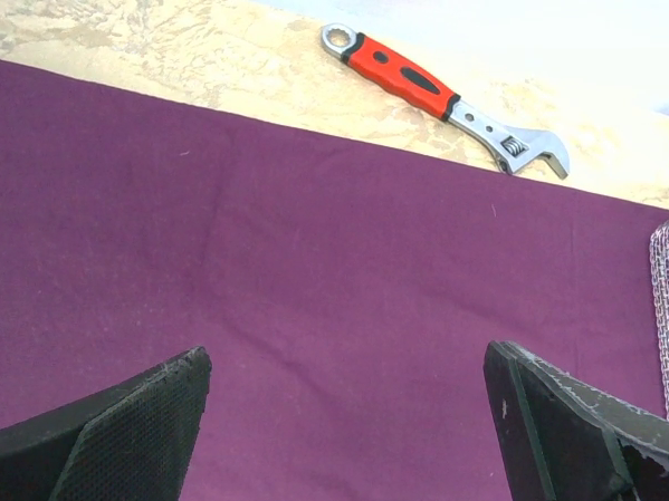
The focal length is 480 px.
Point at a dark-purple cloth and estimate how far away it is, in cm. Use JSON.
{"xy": [134, 228], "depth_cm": 34.3}
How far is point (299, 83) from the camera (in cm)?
41.1
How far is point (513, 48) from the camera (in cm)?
46.2
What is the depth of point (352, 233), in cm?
38.0
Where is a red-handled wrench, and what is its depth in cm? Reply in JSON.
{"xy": [516, 145], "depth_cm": 43.3}
